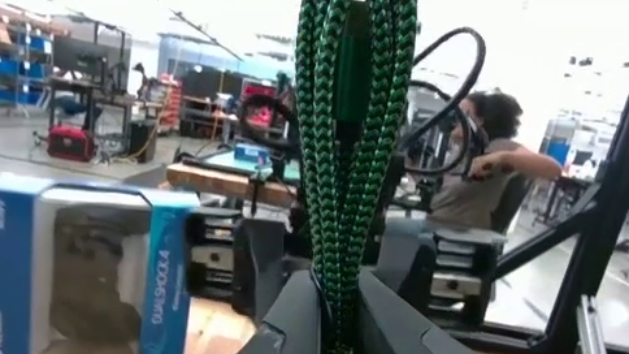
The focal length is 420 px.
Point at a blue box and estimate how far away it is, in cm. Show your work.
Position in the image: (86, 250)
Opposite edges: (89, 346), (91, 182)
Apparent size = sqrt((91 - 89)**2 + (346 - 182)**2) = 164 px
True size ~ 16.2 cm
Distance = focal length * true size / apparent size = 420 * 16.2 / 164 = 41.5 cm
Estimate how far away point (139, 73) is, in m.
4.63
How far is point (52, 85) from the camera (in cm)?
434.2
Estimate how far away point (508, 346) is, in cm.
57.8
